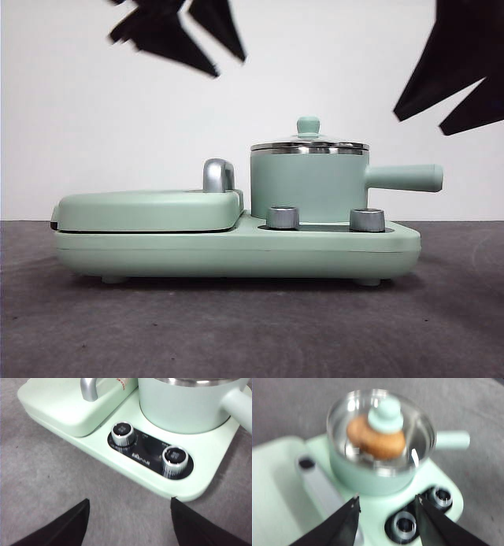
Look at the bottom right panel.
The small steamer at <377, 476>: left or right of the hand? left
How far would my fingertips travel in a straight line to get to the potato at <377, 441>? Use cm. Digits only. 14.6
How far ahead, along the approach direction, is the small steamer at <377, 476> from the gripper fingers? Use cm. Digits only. 9.8
